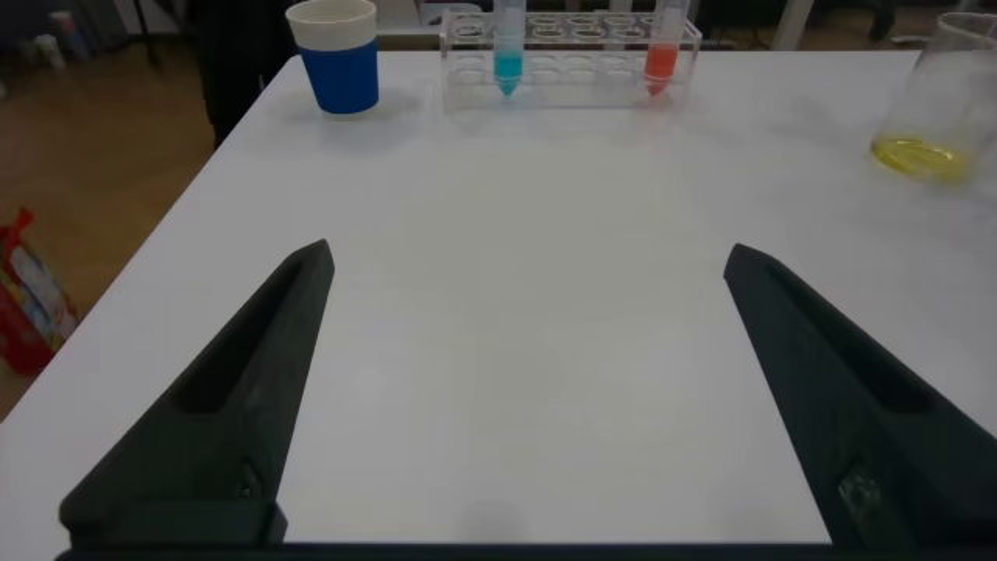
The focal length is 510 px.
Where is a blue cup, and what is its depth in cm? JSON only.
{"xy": [334, 24], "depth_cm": 41.8}
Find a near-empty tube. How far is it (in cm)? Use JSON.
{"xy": [510, 52], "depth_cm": 47.0}
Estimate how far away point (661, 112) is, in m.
0.499
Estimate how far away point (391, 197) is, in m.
0.393
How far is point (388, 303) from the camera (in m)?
0.312
